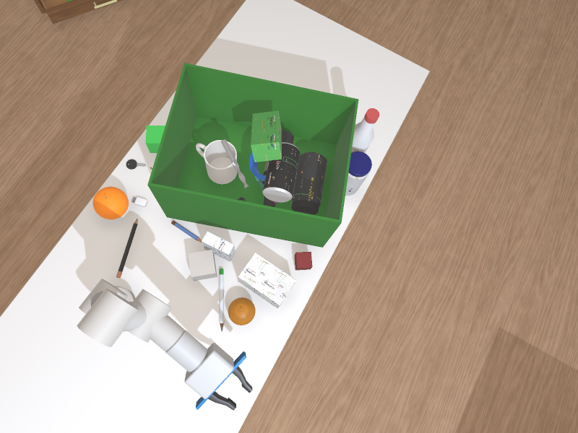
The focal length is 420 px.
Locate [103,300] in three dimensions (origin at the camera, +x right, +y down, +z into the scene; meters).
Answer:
(-0.298, 0.135, 0.677)

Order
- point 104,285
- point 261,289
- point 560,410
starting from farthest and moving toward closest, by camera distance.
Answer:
point 560,410
point 261,289
point 104,285

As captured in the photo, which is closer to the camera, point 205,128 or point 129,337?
point 129,337

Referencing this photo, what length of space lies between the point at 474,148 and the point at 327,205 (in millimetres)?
1343

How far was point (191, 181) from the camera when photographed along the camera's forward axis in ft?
3.564

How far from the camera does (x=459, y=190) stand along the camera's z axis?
2.026 meters

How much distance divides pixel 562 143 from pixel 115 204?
7.193 feet

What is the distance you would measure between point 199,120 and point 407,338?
4.135 ft

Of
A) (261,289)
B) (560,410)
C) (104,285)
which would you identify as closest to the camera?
(104,285)

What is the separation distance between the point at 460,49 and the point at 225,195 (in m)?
1.836

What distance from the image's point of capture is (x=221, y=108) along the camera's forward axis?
1084 mm

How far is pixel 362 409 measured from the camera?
1.688 m

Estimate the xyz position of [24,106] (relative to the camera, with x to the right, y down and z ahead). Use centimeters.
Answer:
(-121.9, -50.7, 193.5)

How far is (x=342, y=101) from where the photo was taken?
0.965 m

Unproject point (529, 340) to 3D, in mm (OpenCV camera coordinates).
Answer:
(1054, 545, 1839)

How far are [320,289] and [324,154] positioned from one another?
32.57 inches

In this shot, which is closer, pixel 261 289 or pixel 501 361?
pixel 261 289

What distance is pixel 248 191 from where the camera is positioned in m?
1.093

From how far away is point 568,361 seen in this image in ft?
5.996

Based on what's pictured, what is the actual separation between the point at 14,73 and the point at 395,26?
193.4 centimetres

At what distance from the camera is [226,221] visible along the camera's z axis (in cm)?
100.0

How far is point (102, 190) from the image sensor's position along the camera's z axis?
992mm
